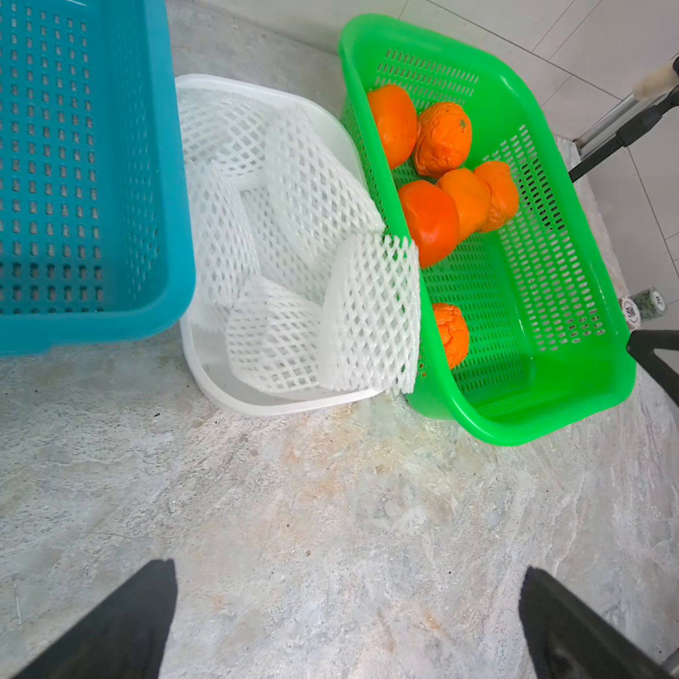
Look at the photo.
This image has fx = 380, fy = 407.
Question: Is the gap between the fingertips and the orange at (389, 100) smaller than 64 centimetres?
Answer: yes

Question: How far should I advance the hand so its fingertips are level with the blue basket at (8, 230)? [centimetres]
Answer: around 20 centimetres

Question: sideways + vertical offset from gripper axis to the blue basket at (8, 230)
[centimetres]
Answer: 23 centimetres to the left / 5 centimetres up

